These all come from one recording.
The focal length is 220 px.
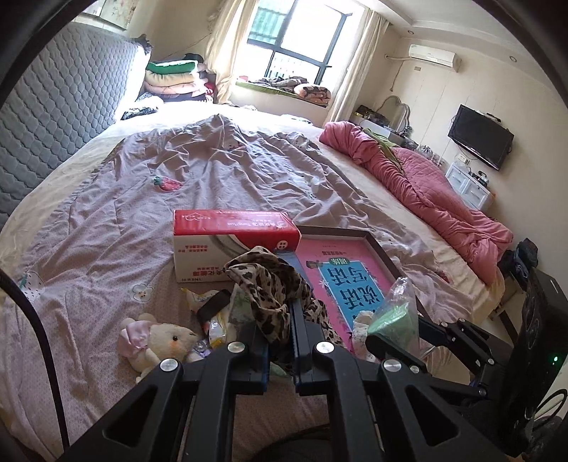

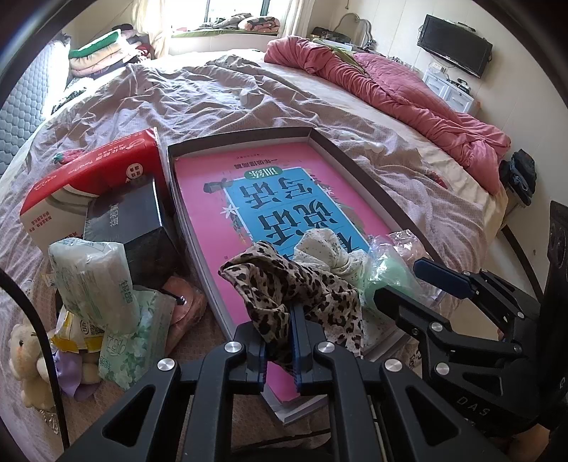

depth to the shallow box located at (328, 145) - 31 centimetres.
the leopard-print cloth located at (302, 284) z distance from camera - 12 centimetres.
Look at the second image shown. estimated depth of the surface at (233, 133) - 27 centimetres.
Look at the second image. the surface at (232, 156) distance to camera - 28 centimetres.
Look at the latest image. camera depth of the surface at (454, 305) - 24 centimetres.
